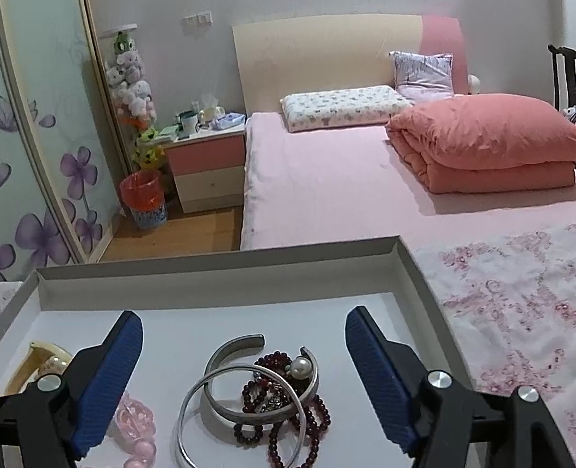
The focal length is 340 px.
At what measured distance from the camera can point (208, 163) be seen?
5.774 ft

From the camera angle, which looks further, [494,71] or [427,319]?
[494,71]

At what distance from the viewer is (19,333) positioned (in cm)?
21.0

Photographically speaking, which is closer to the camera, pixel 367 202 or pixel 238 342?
pixel 238 342

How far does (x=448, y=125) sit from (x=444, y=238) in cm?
35.2

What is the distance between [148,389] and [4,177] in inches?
51.38

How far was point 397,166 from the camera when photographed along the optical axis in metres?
1.159

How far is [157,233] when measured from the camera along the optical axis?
1776 mm

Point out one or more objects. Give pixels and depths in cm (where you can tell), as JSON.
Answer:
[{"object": "shallow white tray", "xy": [408, 264], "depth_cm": 22.9}, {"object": "dark red bead bracelet", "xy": [299, 439]}, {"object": "wider open silver cuff", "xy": [228, 351], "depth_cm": 20.2}, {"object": "pink bead bracelet", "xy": [135, 445]}]

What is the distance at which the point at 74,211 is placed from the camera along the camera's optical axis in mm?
1410

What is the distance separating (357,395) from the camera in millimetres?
175

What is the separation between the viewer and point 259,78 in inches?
70.49

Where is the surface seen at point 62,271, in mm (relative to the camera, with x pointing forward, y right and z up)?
(250, -200, -36)

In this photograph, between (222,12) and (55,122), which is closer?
(55,122)

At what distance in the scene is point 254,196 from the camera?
107.6cm

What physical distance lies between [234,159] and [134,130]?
0.674 meters

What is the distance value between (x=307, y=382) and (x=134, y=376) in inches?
4.50

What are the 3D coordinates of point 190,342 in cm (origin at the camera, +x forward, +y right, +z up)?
(21.8, -6.7, -7.6)
